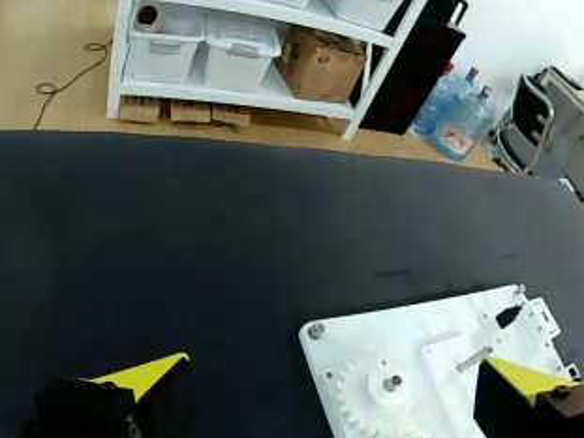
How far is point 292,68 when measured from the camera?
1.65 m

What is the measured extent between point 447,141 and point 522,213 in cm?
166.3

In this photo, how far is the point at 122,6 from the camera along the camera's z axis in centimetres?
111.6

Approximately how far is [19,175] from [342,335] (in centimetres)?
31.2

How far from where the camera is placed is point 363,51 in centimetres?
159.5

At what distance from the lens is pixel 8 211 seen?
0.869ft

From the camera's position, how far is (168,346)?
253 millimetres

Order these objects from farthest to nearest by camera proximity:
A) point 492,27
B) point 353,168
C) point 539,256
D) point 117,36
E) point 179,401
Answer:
point 492,27 > point 117,36 > point 539,256 > point 353,168 > point 179,401

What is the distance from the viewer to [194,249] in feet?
1.04

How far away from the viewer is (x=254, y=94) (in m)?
1.56

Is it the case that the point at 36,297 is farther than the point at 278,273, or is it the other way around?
the point at 278,273

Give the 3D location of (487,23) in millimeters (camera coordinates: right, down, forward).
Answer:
(1142, -1182, 1951)

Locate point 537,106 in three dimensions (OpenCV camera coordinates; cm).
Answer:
(79.1, -37.1, 106.9)

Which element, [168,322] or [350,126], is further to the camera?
[350,126]

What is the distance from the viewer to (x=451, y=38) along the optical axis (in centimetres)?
161.6

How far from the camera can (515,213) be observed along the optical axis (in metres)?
0.57

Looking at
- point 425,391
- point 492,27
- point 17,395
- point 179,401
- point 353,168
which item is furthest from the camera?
point 492,27

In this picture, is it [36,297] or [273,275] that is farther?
[273,275]

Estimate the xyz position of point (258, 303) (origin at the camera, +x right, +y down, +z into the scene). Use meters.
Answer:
(-0.027, 0.066, 0.304)

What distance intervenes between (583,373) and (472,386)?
22.1cm

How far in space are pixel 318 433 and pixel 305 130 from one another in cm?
161.1

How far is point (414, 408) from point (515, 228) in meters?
0.38

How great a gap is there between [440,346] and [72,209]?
1.105 ft
